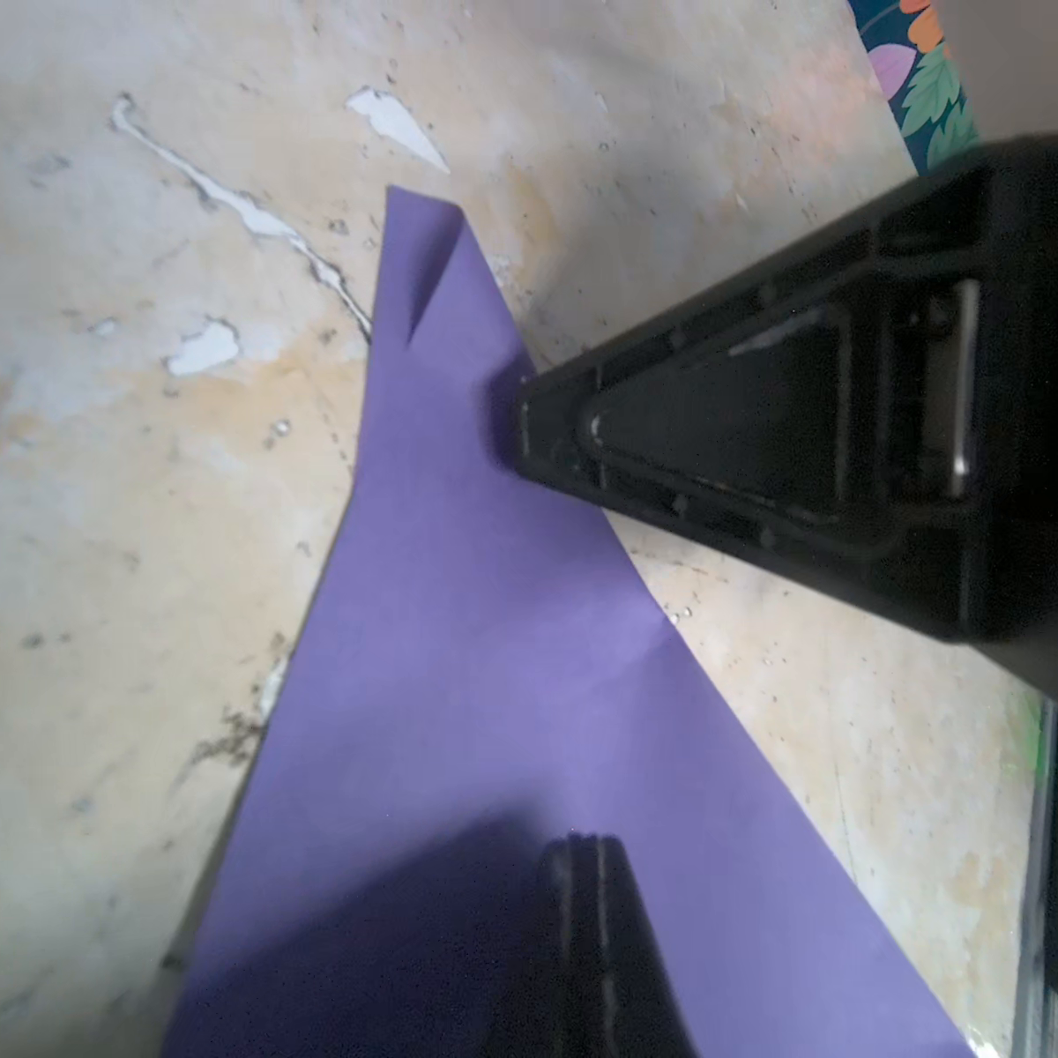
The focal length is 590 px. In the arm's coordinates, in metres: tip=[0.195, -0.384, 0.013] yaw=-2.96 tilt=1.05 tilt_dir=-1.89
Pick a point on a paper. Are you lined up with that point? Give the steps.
Paper: pixel (471, 622)
Where the gripper would land if it went straight down: (575, 863)
Gap right in the picture ≈ -0.024 m
Gap up in the picture ≈ 0.034 m
Picture right, in the arm's axes = (cos(yaw), sin(yaw)) = (cos(-2.96), sin(-2.96)) = (-0.984, -0.181)
Picture up, in the arm's axes = (-sin(yaw), cos(yaw)) = (0.181, -0.984)
Move = gap right · picture right + gap up · picture up = -0.024 · (-0.984, -0.181) + 0.034 · (0.181, -0.984) = (0.030, -0.029) m
Goal = tip + move = (0.195, -0.384) + (0.030, -0.029) = (0.225, -0.413) m
Length of the move = √(0.030² + (-0.029)²) = 0.042 m
Lined up (within 0.02 m)? 0.042 ≥ 0.02, so no
